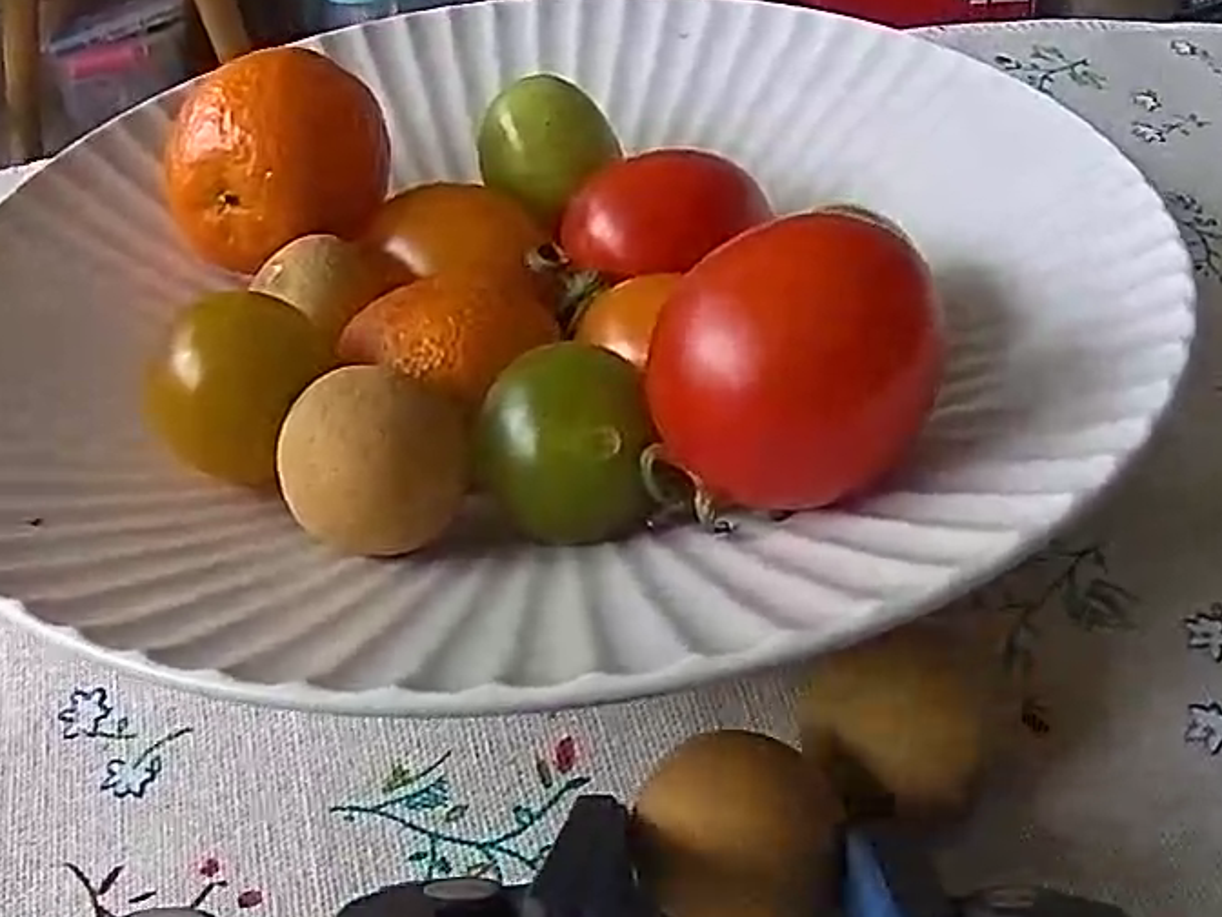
**Question:** Say someone nudges the white ribbed plate at (30,464) straight away from the middle of the picture. Would it slide right or left? Return JSON.
**Answer:** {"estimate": "left"}

**Question:** To push the big red tomato at (797,350) off the nearer of the photo's left and right edges, which side of it do I poke, right or left? Return JSON.
**Answer:** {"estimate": "left"}

**Question:** To move the big red tomato at (797,350) away from the middle of the image, do I slide it right or left? Return JSON.
**Answer:** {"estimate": "right"}

